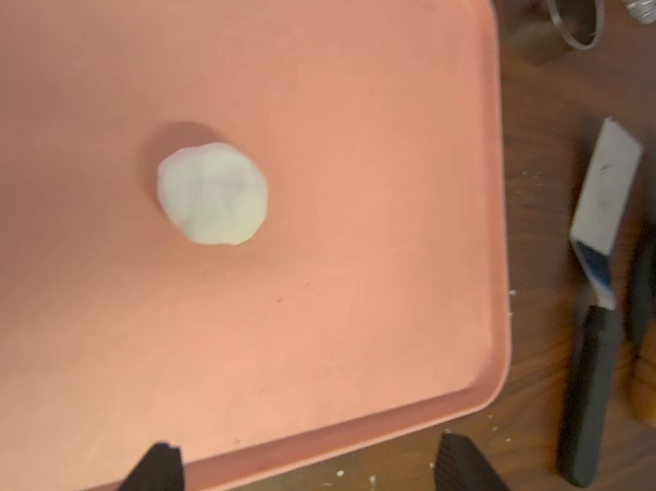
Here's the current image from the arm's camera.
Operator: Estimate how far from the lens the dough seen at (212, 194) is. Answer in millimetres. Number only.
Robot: 186
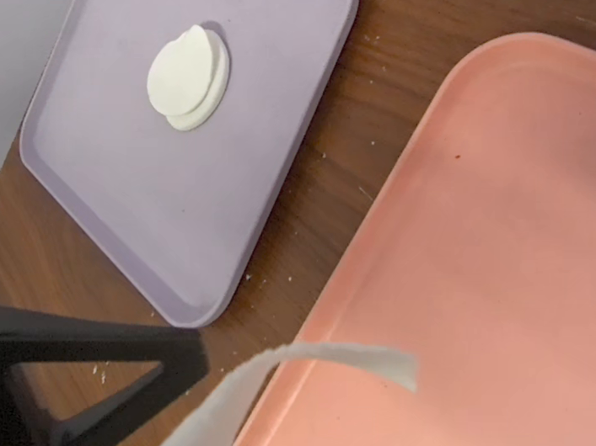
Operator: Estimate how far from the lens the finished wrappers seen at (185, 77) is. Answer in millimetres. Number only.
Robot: 386
